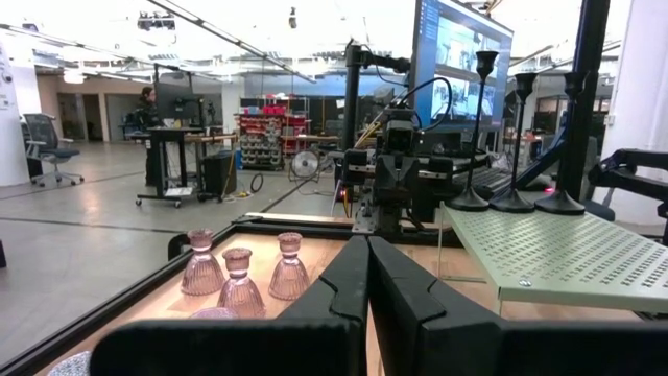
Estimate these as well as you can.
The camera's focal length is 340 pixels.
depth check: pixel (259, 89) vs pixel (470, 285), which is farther pixel (259, 89)
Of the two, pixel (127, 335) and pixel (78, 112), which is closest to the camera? pixel (127, 335)
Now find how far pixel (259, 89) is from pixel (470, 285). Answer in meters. 4.92 m
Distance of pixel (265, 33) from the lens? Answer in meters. 4.74 m
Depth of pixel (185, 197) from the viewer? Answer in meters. 3.57 m
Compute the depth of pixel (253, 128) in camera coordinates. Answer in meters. 4.77 m
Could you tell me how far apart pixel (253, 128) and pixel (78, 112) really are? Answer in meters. 2.76 m
